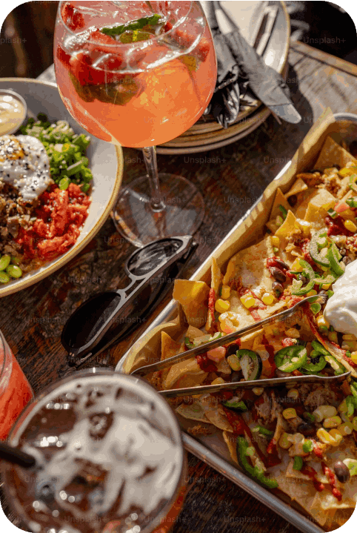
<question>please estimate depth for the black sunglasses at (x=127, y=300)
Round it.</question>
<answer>58 centimeters</answer>
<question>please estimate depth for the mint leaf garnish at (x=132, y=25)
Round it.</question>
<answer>52 centimeters</answer>
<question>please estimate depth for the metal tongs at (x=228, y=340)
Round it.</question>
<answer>54 centimeters</answer>
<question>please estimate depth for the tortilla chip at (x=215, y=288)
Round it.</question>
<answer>57 centimeters</answer>
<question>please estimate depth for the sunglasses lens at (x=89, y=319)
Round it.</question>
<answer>58 centimeters</answer>
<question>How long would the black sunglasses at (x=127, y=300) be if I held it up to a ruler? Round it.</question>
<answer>14 centimeters</answer>
